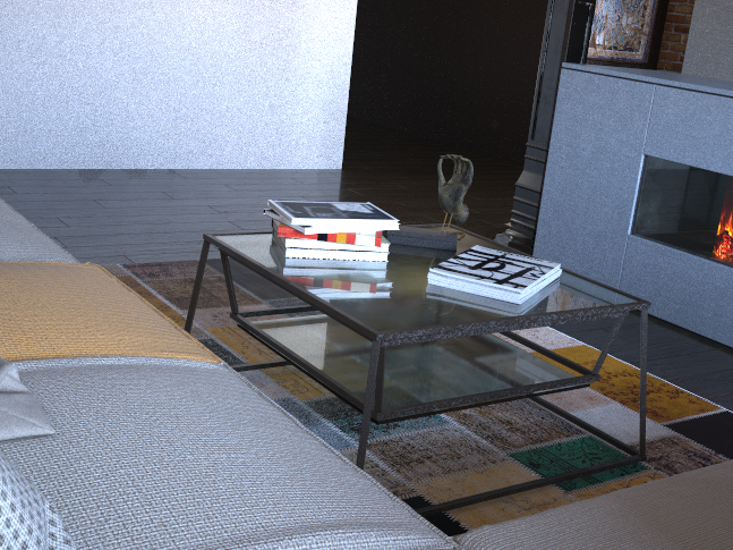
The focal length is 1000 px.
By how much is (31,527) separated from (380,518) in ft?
1.57

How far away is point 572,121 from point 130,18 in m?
2.42

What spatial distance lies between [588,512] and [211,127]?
4.47 meters

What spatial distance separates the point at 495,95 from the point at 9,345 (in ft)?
19.2

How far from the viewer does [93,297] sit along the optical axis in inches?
76.9

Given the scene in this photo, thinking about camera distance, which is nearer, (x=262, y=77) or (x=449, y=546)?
(x=449, y=546)

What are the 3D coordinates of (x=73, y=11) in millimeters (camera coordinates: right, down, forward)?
(-1406, -1260, 4965)

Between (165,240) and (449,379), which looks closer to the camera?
(449,379)

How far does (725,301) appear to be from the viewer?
3342 mm

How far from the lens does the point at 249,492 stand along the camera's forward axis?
4.02ft

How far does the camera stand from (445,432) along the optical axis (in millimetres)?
2439

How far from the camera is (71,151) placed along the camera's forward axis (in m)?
5.15

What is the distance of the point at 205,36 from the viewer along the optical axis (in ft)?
17.6

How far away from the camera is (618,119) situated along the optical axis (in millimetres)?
3699

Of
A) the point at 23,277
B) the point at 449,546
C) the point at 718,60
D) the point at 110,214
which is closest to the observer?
the point at 449,546

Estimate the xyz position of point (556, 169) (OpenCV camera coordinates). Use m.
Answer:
(0.76, -0.42, 3.98)

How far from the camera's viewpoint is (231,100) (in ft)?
18.2

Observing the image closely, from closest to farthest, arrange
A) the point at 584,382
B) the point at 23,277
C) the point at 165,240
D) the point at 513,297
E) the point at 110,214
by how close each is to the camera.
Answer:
the point at 23,277 → the point at 513,297 → the point at 584,382 → the point at 165,240 → the point at 110,214

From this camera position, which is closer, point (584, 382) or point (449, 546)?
point (449, 546)

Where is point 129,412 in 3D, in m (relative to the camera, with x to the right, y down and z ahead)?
(-0.32, 0.19, 1.39)

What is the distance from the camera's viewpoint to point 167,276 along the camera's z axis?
3.49m

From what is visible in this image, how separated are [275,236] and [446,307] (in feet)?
1.94

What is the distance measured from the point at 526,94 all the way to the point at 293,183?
2166mm
